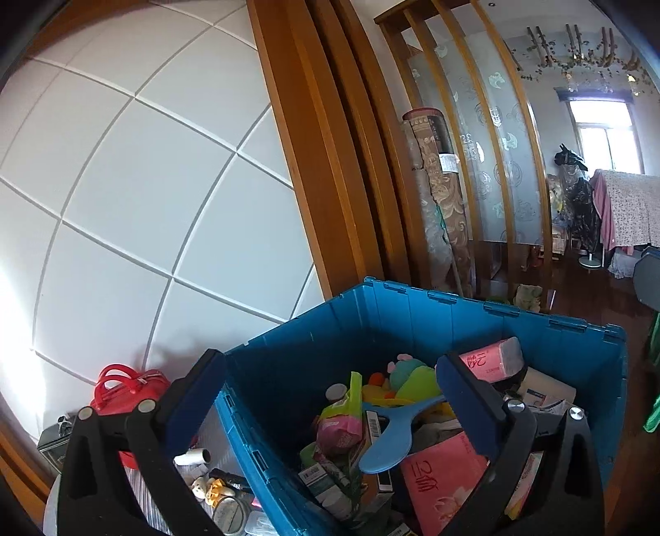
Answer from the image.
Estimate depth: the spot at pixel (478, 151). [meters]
Roughly 1.035 m.
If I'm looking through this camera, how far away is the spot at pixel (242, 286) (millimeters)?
Roughly 743 mm.
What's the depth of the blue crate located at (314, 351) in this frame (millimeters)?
Roughly 530 mm.
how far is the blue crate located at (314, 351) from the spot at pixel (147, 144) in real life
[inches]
Roughly 28.6 in.
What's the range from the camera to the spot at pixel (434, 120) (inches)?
Roughly 36.6 in.
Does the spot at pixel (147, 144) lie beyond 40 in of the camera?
No.
